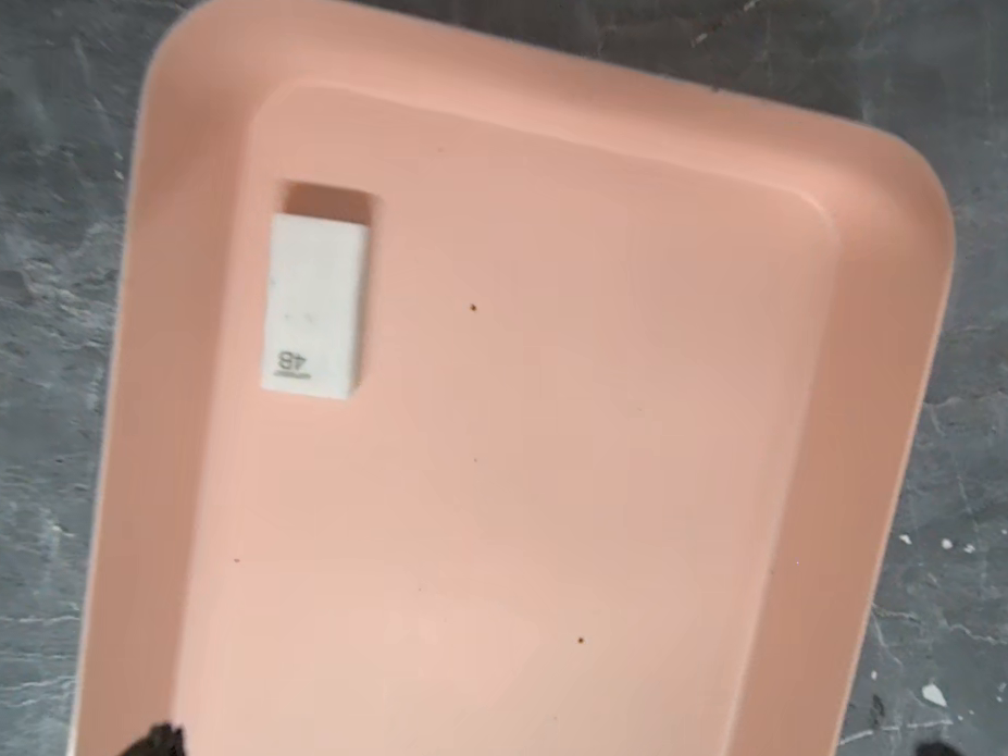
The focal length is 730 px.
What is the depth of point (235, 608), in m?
0.211
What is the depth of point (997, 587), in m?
0.234
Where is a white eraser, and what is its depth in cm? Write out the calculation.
Location: (321, 250)
Endpoints: (266, 302), (362, 310)
Size in the image = √((362 − 266)² + (310 − 302)²) = 96 px
True size ≈ 2.5 cm
Distance = focal length × true size ÷ size in the image = 730 × 2.5 ÷ 96 = 19.0 cm
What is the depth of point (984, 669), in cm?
23.7
